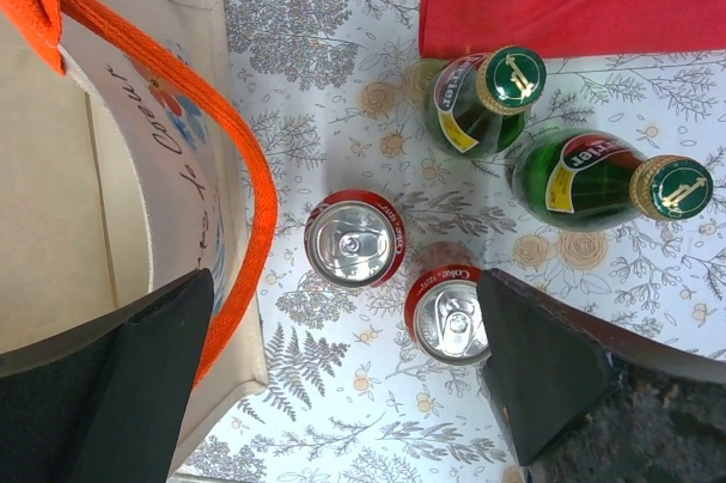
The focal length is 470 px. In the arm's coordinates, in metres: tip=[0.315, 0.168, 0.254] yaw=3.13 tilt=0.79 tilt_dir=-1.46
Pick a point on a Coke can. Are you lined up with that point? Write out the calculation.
Coke can: pixel (355, 230)
Spot straight below the gripper: (375, 228)
Error right in the image ≈ -0.012 m
Error up in the image ≈ -0.001 m
Image right, in the arm's axes = (cos(yaw), sin(yaw)) = (cos(3.13), sin(3.13)) = (-1.000, 0.012)
Image up, in the arm's axes = (-sin(yaw), cos(yaw)) = (-0.012, -1.000)
Move = error right × image right + error up × image up = -0.012 × (-1.000, 0.012) + (-0.001) × (-0.012, -1.000) = (0.012, 0.001) m
Goal = tip + move = (0.315, 0.168) + (0.012, 0.001) = (0.327, 0.169) m
Distance to move = √(0.012² + 0.001²) = 0.012 m
Lined up (within 0.02 m)? 0.012 < 0.02, so yes
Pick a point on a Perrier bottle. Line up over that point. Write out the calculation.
Perrier bottle: pixel (578, 179)
Spot straight below the gripper: (375, 228)
Error right in the image ≈ 0.112 m
Error up in the image ≈ 0.029 m
Image right, in the arm's axes = (cos(yaw), sin(yaw)) = (cos(3.13), sin(3.13)) = (-1.000, 0.012)
Image up, in the arm's axes = (-sin(yaw), cos(yaw)) = (-0.012, -1.000)
Move = error right × image right + error up × image up = 0.112 × (-1.000, 0.012) + 0.029 × (-0.012, -1.000) = (-0.112, -0.028) m
Goal = tip + move = (0.315, 0.168) + (-0.112, -0.028) = (0.203, 0.140) m
Distance to move = √((-0.112)² + (-0.028)²) = 0.115 m
Lined up before moving (within 0.02 m)? 0.115 ≥ 0.02, so no
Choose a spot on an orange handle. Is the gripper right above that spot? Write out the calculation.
Orange handle: pixel (34, 0)
Spot straight below the gripper: (375, 228)
Error right in the image ≈ -0.104 m
Error up in the image ≈ 0.091 m
Image right, in the arm's axes = (cos(yaw), sin(yaw)) = (cos(3.13), sin(3.13)) = (-1.000, 0.012)
Image up, in the arm's axes = (-sin(yaw), cos(yaw)) = (-0.012, -1.000)
Move = error right × image right + error up × image up = -0.104 × (-1.000, 0.012) + 0.091 × (-0.012, -1.000) = (0.103, -0.092) m
Goal = tip + move = (0.315, 0.168) + (0.103, -0.092) = (0.418, 0.076) m
Distance to move = √(0.103² + (-0.092)²) = 0.138 m
Lined up (within 0.02 m)? 0.138 ≥ 0.02, so no
